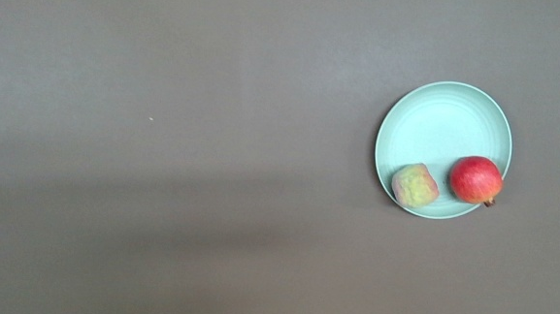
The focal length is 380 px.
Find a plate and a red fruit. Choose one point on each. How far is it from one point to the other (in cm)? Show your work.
Plate: pixel (444, 122), depth: about 62.5 cm
Red fruit: pixel (477, 183), depth: about 58.2 cm
Gap in the image plane: about 11.0 cm
Depth gap = 62.5 - 58.2 = 4.3 cm
Total distance = sqrt(gap in the image plane^2 + depth gap^2) = sqrt(11.0^2 + 4.3^2) = 11.8 cm
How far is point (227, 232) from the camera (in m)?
0.673
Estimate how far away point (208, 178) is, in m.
0.652
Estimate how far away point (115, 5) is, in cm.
59.1
